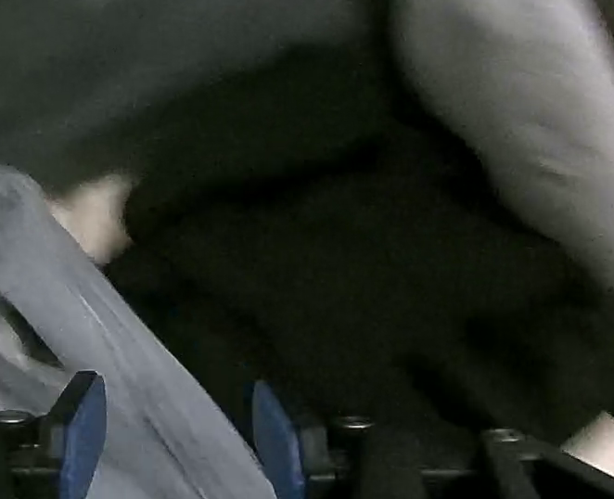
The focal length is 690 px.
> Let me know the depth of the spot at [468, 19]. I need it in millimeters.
It's about 275 millimeters away.
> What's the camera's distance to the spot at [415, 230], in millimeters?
Roughly 282 millimeters.
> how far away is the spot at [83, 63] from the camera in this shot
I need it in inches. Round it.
The camera is 12 inches from the spot at [83, 63].
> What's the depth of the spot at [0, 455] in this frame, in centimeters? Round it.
Around 8 centimeters.
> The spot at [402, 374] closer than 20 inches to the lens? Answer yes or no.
yes
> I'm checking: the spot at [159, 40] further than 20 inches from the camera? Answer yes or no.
no
